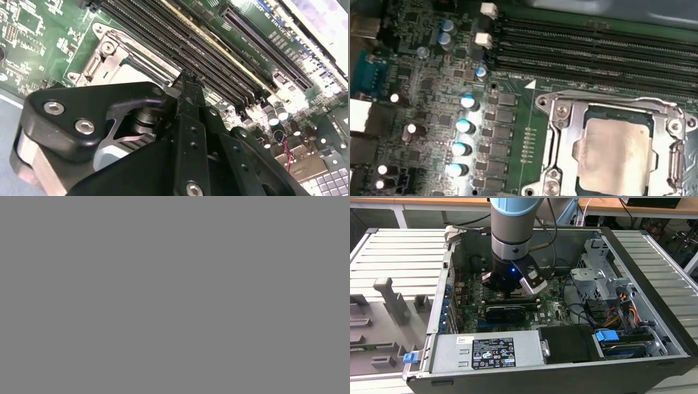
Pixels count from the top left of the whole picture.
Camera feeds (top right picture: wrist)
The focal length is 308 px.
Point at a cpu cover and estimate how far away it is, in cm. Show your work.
Position in the image: (564, 141)
Edges: (544, 152), (682, 164)
Span in pixels = sqrt((682 - 544)**2 + (164 - 152)**2) = 139 px
Real span ~ 8.2 cm
Depth = focal length * real span / span in pixels = 308 * 8.2 / 139 = 18.2 cm
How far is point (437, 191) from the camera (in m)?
0.18
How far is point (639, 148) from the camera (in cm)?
18.1
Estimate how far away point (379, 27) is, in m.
0.18
